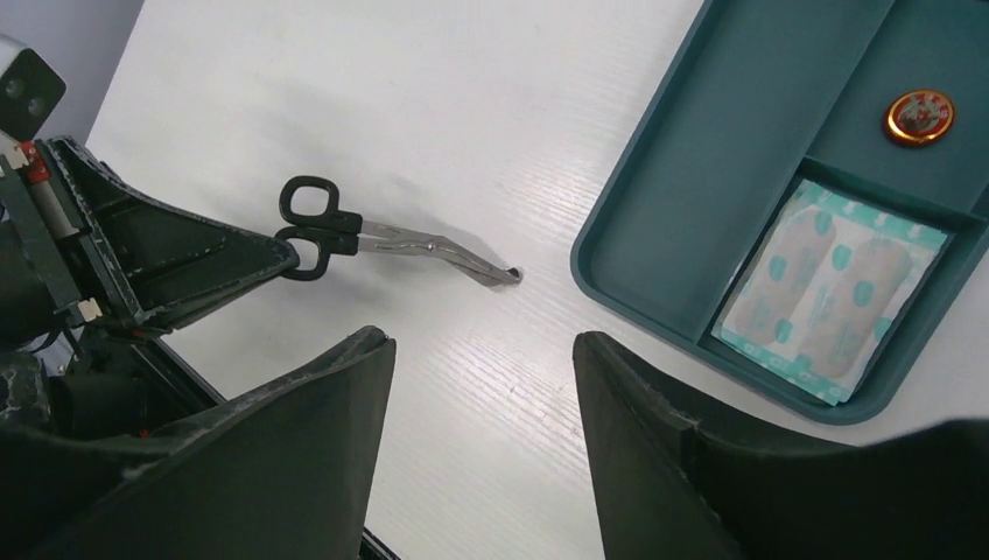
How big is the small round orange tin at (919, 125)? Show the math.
Real size ≈ 2.7 cm
Endpoints: (919, 90), (919, 146)
Size in pixels = 146 − 90 = 56 px
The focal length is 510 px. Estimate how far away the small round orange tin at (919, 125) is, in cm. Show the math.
Depth = focal length × real size ÷ size in pixels = 510 × 2.7 ÷ 56 = 24.6 cm
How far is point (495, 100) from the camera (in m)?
0.332
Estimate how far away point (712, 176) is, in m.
0.274
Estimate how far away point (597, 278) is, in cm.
29.2
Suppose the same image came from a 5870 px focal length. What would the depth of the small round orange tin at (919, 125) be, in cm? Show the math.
Depth = focal length × real size ÷ size in pixels = 5870 × 2.7 ÷ 56 = 283.0 cm
